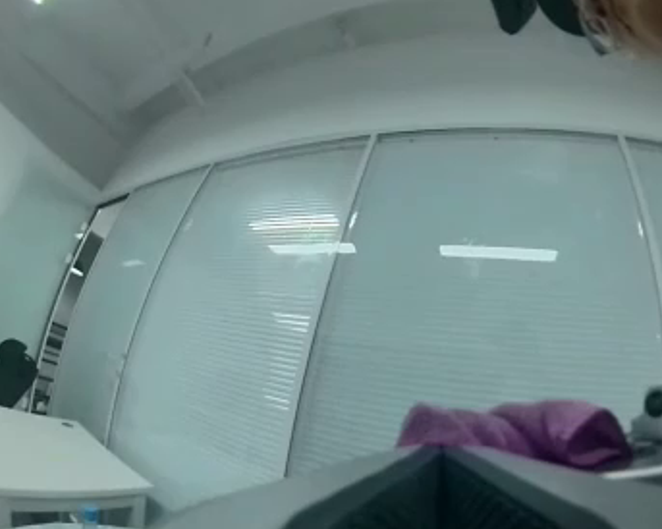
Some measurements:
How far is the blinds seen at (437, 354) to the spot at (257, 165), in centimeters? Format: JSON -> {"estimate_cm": 149.9}
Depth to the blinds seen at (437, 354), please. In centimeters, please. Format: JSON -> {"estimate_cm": 79.1}
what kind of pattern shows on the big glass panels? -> thin horizontal stripes
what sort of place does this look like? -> an office with glass partitions
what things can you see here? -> there's a crumpled purple cloth, a white table, tall glass panels, part of a black chair and a dark grey object in front.
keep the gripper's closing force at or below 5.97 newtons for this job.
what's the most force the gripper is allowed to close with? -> it can close with up to 5.97 newtons.
